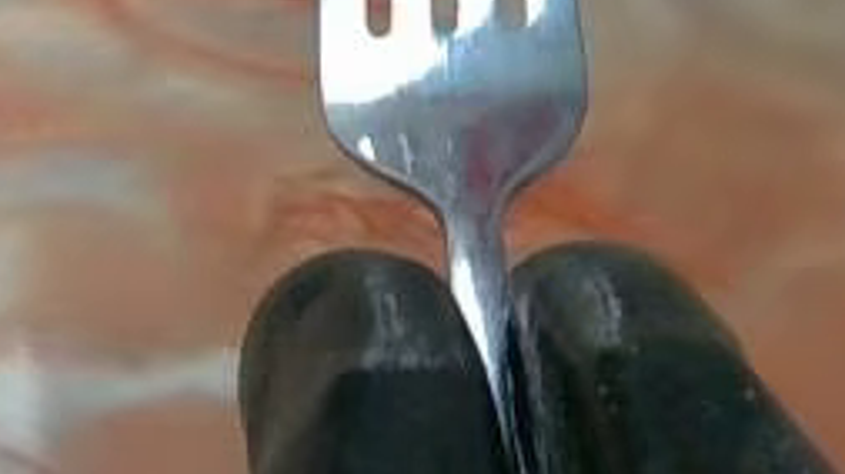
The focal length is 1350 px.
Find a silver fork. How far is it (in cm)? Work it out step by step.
Position in the image: (462, 105)
Edges: (318, 64), (581, 40)
Span in pixels = sqrt((581 - 318)^2 + (64 - 40)^2) = 264 px
True span: about 2.4 cm
Depth = focal length * true span / span in pixels = 1350 * 2.4 / 264 = 12.3 cm
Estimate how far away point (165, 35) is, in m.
0.240
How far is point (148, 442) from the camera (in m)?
0.183
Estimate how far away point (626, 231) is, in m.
0.219
